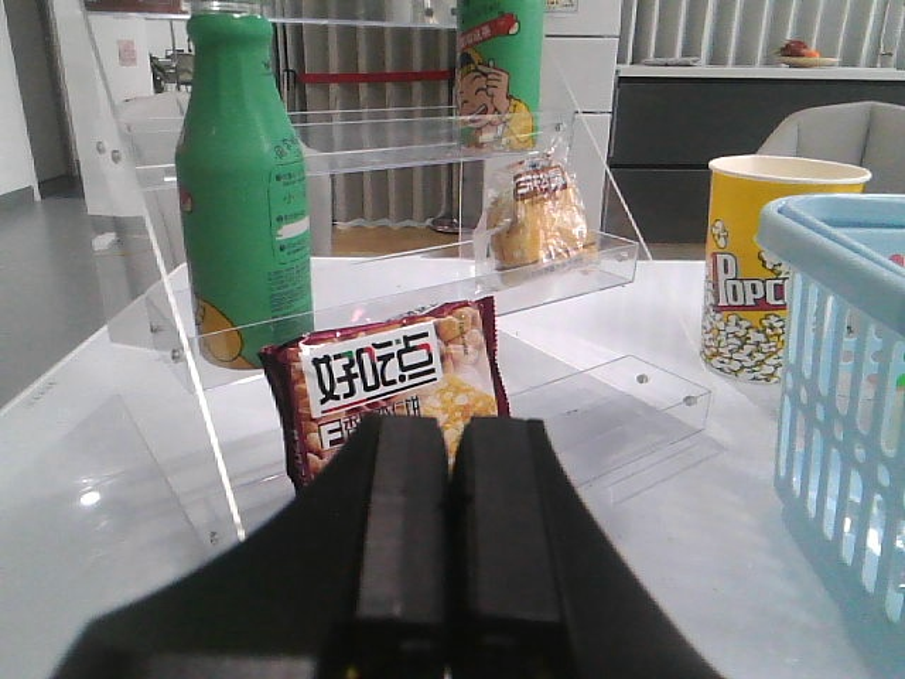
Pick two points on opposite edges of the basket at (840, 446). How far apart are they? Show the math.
Actual size ≈ 20.7 cm
Edge pixels: (831, 195), (831, 569)
Size in the image = 569 - 195 = 374 px
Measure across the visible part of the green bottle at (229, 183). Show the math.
Actual size ≈ 6.3 cm
Edge pixels: (179, 189), (304, 176)
Size in the image = sqrt((304 - 179)^2 + (189 - 176)^2) = 126 px
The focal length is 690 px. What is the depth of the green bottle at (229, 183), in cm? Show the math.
Depth = focal length * actual size / size in the image = 690 * 6.3 / 126 = 34.5 cm
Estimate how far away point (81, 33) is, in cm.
42.5
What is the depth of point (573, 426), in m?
0.527
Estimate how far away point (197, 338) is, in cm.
37.2
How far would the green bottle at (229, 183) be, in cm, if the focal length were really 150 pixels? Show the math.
Depth = focal length * actual size / size in the image = 150 * 6.3 / 126 = 7.5 cm
